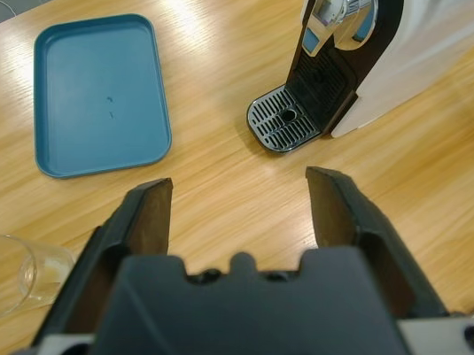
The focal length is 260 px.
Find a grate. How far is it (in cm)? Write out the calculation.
Location: (277, 120)
Opposite edges: (261, 96), (296, 146)
Size in the image = √((296 - 261)² + (146 - 96)²) = 61 px
Real size ≈ 8.0 cm
Depth = focal length × real size / size in the image = 260 × 8.0 / 61 = 34.1 cm
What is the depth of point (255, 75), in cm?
37.5
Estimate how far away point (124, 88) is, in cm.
36.1
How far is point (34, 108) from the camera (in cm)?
34.0
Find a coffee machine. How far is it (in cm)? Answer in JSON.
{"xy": [384, 32], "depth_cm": 19.1}
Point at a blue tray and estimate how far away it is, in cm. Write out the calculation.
Location: (100, 103)
Opposite edges: (35, 105), (162, 85)
Size in the image = √((162 - 35)² + (105 - 85)²) = 129 px
Real size ≈ 16.8 cm
Depth = focal length × real size / size in the image = 260 × 16.8 / 129 = 33.9 cm
